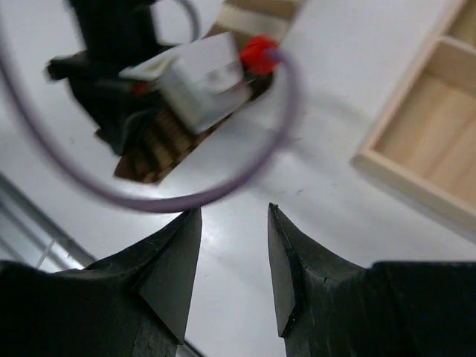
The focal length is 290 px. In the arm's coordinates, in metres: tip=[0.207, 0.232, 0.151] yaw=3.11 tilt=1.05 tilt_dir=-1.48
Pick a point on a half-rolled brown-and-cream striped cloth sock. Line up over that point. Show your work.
Half-rolled brown-and-cream striped cloth sock: at (166, 144)
Spot straight below the gripper: (269, 218)
Error right in the image ≈ -0.103 m
Error up in the image ≈ 0.075 m
Image right, in the arm's axes = (cos(yaw), sin(yaw)) = (cos(3.11), sin(3.11)) = (-1.000, 0.032)
Image up, in the arm's axes = (-sin(yaw), cos(yaw)) = (-0.032, -1.000)
Move = error right × image right + error up × image up = -0.103 × (-1.000, 0.032) + 0.075 × (-0.032, -1.000) = (0.101, -0.078) m
Goal = tip + move = (0.207, 0.232) + (0.101, -0.078) = (0.308, 0.154) m
Length of the move = √(0.101² + (-0.078)²) = 0.128 m
Lined up before the move (within 0.02 m)? 0.128 ≥ 0.02, so no
